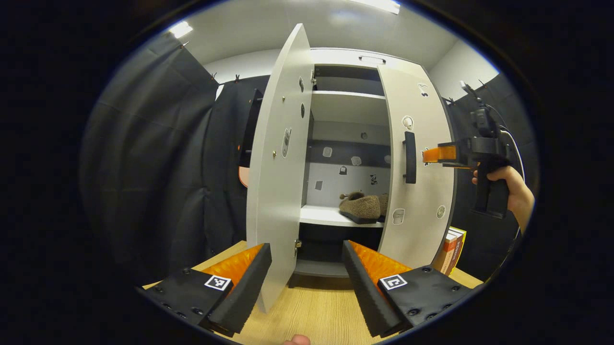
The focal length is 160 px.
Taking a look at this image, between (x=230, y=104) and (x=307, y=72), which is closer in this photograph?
(x=307, y=72)

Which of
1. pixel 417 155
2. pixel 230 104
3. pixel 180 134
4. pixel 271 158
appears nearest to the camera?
pixel 271 158

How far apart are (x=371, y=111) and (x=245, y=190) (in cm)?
87.2

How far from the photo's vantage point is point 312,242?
2.073 ft

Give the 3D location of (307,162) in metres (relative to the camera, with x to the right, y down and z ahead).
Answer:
(0.002, -0.056, 0.594)

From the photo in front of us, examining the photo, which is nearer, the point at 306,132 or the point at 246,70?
the point at 306,132

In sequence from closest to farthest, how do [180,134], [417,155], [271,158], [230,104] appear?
[271,158] → [417,155] → [180,134] → [230,104]

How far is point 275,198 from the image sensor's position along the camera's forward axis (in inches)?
8.59

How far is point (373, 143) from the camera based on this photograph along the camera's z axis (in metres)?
0.665

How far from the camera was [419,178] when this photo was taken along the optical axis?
13.16 inches

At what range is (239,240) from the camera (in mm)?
952

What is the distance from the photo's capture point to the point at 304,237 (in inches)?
26.70

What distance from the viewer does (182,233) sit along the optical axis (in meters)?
0.609

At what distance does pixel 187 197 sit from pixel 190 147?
341 millimetres

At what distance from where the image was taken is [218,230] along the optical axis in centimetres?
85.2

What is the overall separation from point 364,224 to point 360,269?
319 millimetres

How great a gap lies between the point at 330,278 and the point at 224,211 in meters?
0.820

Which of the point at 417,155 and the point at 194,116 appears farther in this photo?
the point at 194,116

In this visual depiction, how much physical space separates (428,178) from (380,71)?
1.417 feet

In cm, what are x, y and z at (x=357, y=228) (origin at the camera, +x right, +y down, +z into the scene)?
(23.6, 28.1, 64.3)

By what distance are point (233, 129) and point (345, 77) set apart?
2.697ft

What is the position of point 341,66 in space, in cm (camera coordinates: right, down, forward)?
(13.9, -49.4, 45.9)

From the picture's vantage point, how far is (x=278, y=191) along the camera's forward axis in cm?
22.9
